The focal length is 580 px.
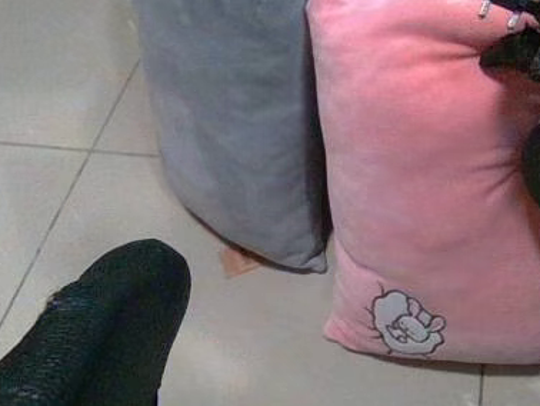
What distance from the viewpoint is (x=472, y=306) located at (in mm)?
516

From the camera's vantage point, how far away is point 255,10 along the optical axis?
0.474 metres

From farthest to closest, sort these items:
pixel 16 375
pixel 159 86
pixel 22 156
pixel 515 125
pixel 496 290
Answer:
pixel 22 156 → pixel 159 86 → pixel 496 290 → pixel 515 125 → pixel 16 375

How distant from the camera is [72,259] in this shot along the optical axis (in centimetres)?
78.6

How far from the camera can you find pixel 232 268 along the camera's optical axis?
2.404 ft

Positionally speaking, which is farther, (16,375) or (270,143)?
(270,143)

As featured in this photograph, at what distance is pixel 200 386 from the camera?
25.87 inches

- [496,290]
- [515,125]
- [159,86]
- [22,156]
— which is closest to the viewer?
[515,125]

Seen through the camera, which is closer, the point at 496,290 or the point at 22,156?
the point at 496,290

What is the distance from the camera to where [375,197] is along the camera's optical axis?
0.492 m

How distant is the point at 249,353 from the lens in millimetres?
665

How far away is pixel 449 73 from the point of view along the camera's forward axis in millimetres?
408

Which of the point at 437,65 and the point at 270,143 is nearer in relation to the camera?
the point at 437,65

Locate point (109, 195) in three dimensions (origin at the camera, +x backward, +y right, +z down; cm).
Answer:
(-83.6, -22.2, -1.0)

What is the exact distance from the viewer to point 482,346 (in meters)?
0.551

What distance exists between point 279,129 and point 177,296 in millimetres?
458

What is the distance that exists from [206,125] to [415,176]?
21.9 centimetres

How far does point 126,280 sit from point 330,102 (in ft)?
1.403

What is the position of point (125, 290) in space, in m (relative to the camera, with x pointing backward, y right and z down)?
(-0.077, -0.019, 0.011)

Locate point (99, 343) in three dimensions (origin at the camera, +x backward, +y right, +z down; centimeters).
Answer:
(-6.9, -2.0, 1.6)

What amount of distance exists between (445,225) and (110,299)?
1.386 feet

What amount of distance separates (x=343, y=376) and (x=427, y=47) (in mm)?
374

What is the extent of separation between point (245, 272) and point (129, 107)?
357 millimetres
